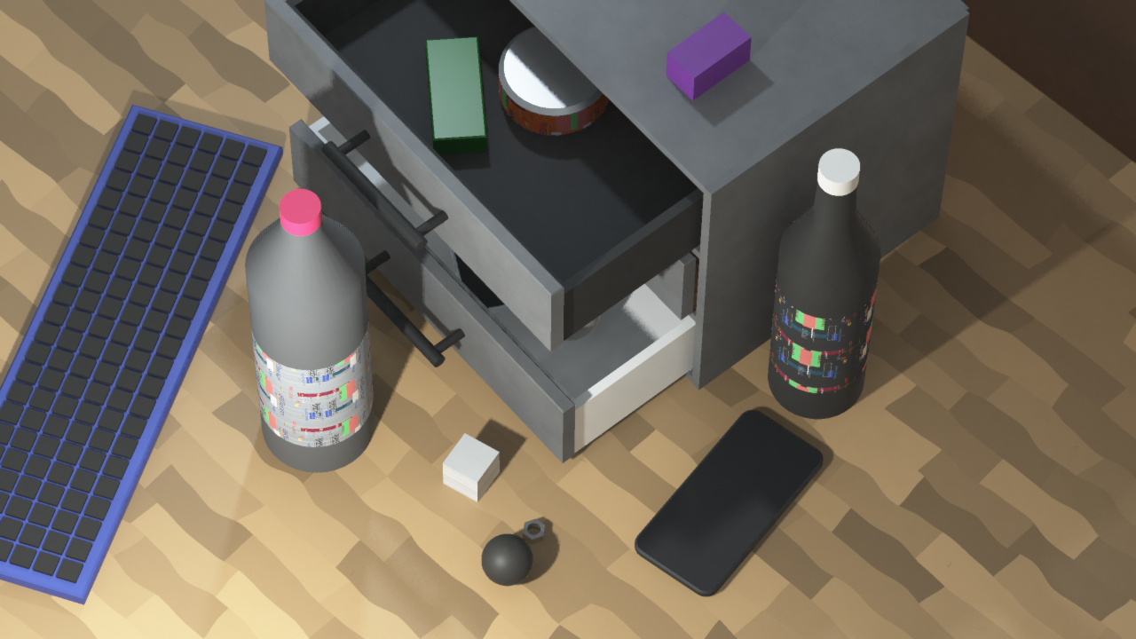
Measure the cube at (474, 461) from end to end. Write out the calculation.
True span ~ 4.2 cm
Edges: (458, 491), (484, 444)
Span in the image = sqrt((484 - 458)**2 + (491 - 444)**2) = 54 px
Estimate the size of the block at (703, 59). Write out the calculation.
True span ~ 6.5 cm
Edges: (673, 81), (744, 30)
Span in the image = sqrt((744 - 673)**2 + (81 - 30)**2) = 87 px
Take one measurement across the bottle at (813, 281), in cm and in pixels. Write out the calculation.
True span ~ 7.4 cm
Edges: (777, 278), (876, 288)
Span in the image = sqrt((876 - 777)**2 + (288 - 278)**2) = 100 px
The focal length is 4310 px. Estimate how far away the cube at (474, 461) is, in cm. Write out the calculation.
Distance from the camera = focal length * true span / span in the image = 4310 * 4.2 / 54 = 335.2 cm
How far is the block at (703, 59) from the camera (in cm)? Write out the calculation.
Distance from the camera = focal length * true span / span in the image = 4310 * 6.5 / 87 = 322.0 cm
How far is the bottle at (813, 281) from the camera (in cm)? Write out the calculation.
Distance from the camera = focal length * true span / span in the image = 4310 * 7.4 / 100 = 318.9 cm
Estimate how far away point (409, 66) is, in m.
3.300
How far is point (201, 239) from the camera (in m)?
3.424
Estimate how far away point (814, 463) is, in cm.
333.1
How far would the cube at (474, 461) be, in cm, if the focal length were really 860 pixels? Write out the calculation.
Distance from the camera = focal length * true span / span in the image = 860 * 4.2 / 54 = 66.9 cm
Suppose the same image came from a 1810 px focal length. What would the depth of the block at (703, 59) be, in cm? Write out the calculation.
Distance from the camera = focal length * true span / span in the image = 1810 * 6.5 / 87 = 135.2 cm
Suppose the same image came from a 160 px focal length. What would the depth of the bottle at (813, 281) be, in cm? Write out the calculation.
Distance from the camera = focal length * true span / span in the image = 160 * 7.4 / 100 = 11.8 cm
